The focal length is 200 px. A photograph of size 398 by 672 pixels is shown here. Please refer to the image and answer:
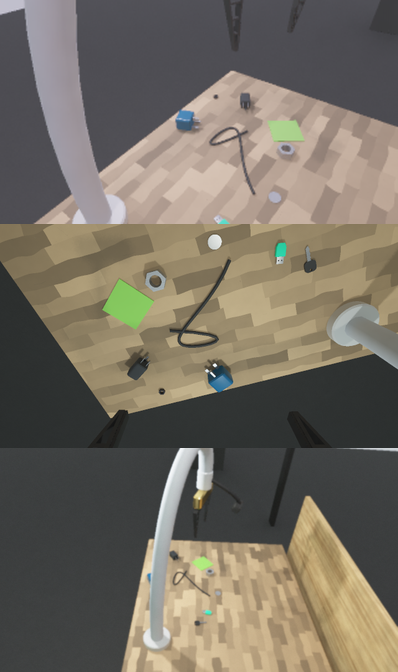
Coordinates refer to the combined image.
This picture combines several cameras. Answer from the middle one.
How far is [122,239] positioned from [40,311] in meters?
0.212

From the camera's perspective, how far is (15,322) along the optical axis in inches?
46.92

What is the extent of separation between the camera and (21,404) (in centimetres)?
147.7

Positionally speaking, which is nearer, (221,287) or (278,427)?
(221,287)

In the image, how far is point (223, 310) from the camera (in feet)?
1.272

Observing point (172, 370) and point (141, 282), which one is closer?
point (141, 282)

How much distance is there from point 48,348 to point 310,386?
1818 millimetres

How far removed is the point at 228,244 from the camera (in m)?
0.335

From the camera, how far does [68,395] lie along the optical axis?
57.26 inches

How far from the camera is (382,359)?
1.401 metres

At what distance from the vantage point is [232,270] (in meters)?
0.355

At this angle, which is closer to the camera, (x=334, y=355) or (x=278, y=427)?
(x=334, y=355)

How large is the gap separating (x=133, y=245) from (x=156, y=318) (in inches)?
5.19

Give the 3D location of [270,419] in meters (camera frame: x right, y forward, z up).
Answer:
(0.578, 1.634, -0.679)

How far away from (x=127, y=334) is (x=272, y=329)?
0.293 m

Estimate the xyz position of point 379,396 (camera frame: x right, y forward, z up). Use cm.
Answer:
(139.6, 155.4, -46.4)

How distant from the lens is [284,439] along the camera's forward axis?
69.09 inches
